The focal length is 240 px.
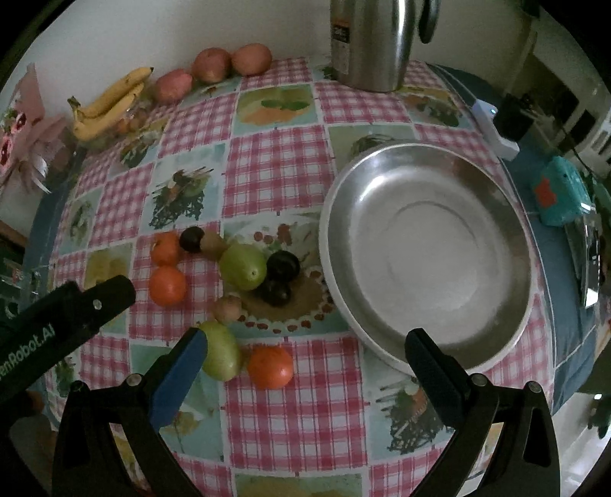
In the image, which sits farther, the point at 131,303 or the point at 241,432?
the point at 241,432

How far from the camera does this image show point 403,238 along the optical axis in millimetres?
210

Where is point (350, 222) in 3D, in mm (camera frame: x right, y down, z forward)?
(42, -37, 211)

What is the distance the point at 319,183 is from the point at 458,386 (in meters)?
0.219

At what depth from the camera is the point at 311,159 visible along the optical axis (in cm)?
24.5

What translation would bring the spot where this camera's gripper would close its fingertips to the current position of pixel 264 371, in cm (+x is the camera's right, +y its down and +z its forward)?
(-3.1, 4.4, 3.0)

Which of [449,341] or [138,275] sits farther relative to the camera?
[138,275]

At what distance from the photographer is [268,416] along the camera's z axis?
16.9 centimetres

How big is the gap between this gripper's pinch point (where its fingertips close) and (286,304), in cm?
7.5

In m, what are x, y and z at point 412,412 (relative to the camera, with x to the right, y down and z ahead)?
(0.094, 0.131, 0.158)

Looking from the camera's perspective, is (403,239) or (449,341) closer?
(449,341)

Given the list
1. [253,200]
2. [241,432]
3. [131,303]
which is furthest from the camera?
[253,200]

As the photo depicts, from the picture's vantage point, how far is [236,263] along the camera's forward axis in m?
0.172

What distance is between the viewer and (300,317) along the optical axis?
0.649 feet

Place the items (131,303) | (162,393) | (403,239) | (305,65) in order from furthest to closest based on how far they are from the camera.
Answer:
(305,65) > (403,239) > (131,303) > (162,393)

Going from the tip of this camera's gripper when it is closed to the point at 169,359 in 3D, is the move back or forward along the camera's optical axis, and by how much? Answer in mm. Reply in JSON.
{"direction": "back", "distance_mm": 55}

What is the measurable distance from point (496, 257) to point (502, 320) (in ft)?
0.230

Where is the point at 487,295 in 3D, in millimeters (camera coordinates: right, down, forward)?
(186, 33, 184)

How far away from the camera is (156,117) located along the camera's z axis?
316 mm

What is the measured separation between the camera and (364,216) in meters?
0.217

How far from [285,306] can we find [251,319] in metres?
0.034

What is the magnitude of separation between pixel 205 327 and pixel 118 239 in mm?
202

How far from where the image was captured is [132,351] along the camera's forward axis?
195 millimetres

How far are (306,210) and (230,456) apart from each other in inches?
9.88

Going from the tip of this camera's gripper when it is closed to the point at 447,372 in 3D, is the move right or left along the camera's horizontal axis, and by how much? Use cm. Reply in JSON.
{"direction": "right", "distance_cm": 5.0}

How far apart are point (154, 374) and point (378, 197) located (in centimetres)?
22.8

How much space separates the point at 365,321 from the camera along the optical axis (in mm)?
172
